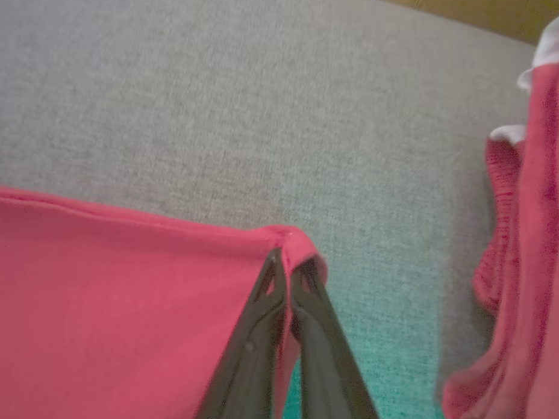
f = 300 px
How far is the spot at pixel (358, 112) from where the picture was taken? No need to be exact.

approximately 15 cm

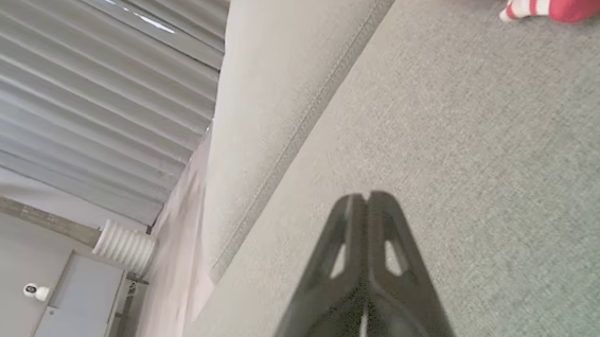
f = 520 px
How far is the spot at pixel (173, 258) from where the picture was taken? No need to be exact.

approximately 310 cm

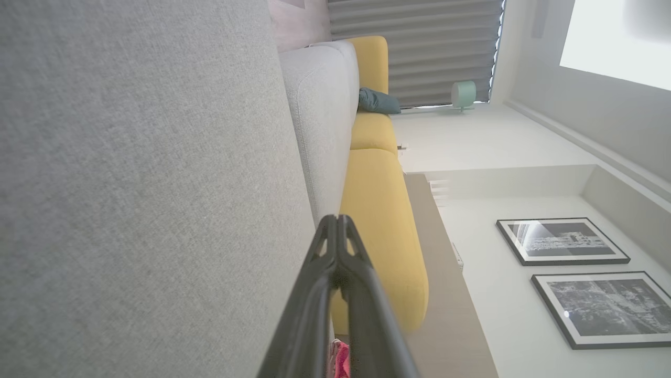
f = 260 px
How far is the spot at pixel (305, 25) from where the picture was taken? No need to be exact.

approximately 202 cm

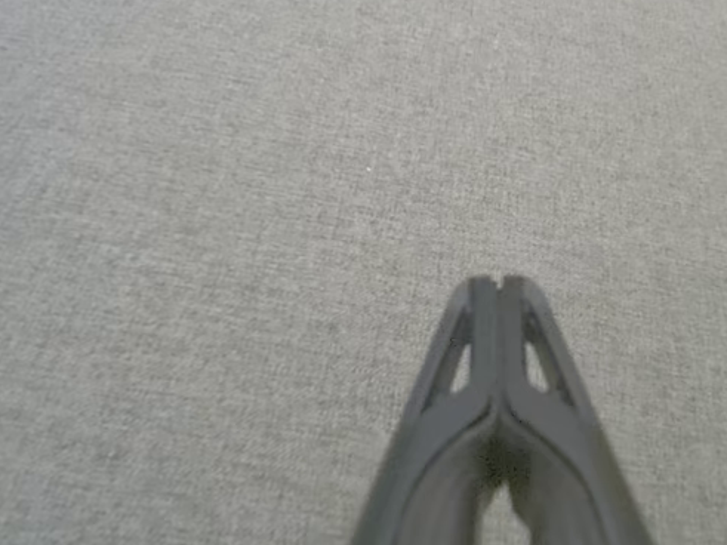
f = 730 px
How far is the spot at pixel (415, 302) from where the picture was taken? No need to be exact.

approximately 18 cm

